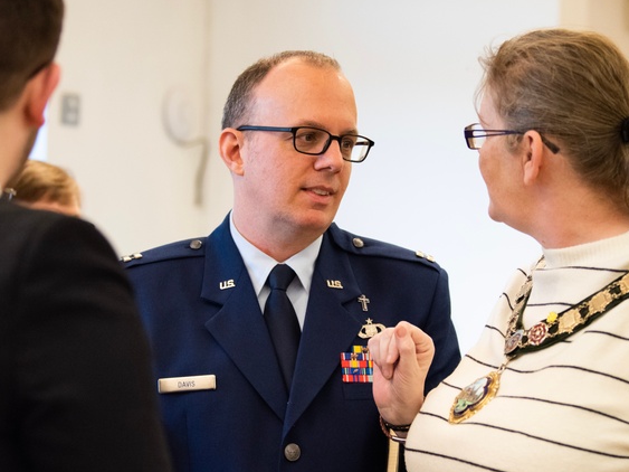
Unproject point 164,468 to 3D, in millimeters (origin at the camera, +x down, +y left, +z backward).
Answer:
(219, 141, -1140)

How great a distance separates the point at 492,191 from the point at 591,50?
0.97 ft

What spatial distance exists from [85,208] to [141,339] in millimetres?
4684

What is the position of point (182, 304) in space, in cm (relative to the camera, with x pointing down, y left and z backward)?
(14, 26, -241)

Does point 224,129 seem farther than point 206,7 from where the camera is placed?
No

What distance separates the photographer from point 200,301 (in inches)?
94.9

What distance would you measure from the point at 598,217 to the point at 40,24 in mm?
1184

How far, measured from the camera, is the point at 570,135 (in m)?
2.09

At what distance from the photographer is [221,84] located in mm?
6493

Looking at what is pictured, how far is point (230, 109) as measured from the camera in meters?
2.66

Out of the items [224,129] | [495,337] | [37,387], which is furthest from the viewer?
[224,129]

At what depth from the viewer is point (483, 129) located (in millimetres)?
2178

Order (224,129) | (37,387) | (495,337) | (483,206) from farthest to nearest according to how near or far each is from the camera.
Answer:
1. (483,206)
2. (224,129)
3. (495,337)
4. (37,387)

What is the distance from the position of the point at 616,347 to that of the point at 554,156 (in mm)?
373

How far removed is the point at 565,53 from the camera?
82.5 inches

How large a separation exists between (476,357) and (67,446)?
1172 mm

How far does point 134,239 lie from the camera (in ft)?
19.7

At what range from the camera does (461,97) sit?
19.2 ft

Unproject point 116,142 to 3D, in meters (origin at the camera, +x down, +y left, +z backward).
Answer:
(-0.45, 0.96, -5.89)

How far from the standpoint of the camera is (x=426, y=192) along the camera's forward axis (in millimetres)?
5905

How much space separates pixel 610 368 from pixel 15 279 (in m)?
1.08

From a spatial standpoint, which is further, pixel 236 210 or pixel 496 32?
pixel 496 32

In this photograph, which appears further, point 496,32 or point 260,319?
point 496,32
